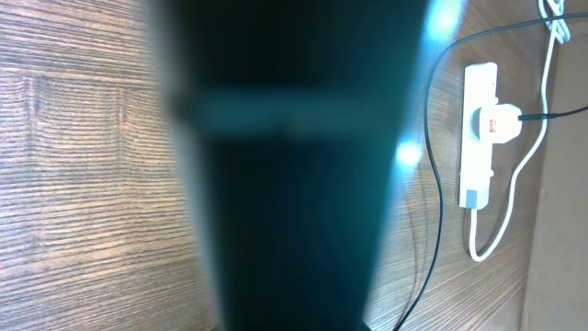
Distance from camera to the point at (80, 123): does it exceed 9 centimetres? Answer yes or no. yes
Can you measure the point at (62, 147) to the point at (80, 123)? 1.4 centimetres
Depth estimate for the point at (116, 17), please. 15.4 centimetres
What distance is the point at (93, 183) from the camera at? 15.5 centimetres
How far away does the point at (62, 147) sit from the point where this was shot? 14.6 centimetres
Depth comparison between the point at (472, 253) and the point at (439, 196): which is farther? the point at (472, 253)
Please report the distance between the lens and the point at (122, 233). 16.6 centimetres
